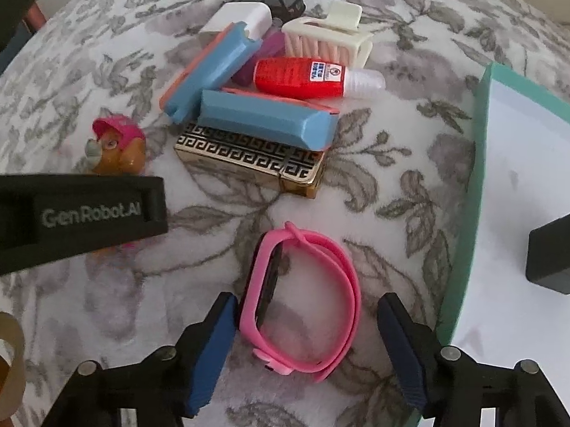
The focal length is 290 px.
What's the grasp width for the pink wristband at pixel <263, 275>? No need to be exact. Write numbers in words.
Five centimetres.
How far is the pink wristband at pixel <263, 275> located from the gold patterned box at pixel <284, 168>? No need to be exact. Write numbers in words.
Five centimetres.
